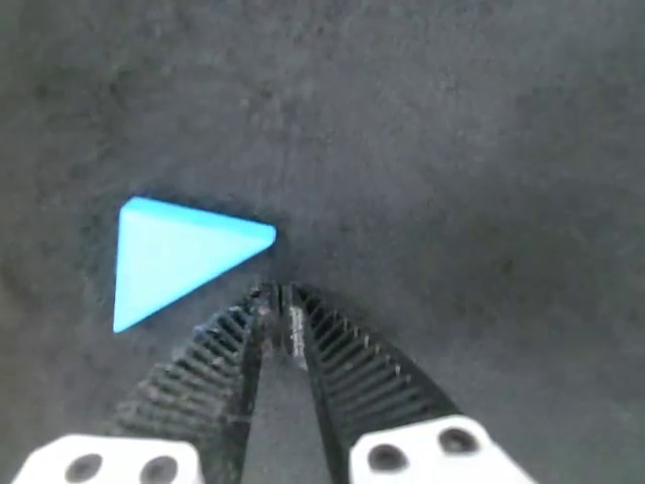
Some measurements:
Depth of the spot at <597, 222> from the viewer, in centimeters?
11.0 cm.
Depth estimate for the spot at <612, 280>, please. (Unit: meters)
Roughly 0.116 m.
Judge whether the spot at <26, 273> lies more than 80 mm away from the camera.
yes
